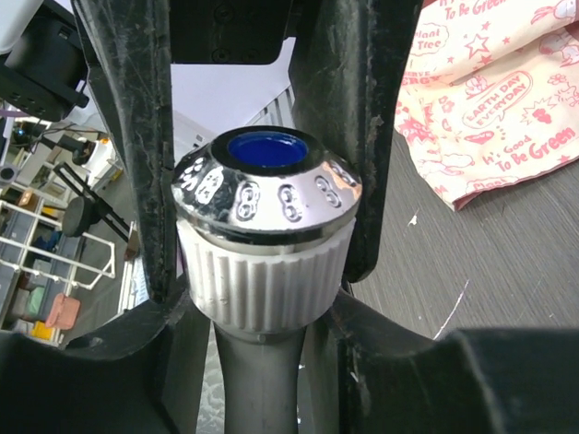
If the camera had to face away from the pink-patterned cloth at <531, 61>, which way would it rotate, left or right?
left
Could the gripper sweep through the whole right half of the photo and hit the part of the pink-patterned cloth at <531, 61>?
yes
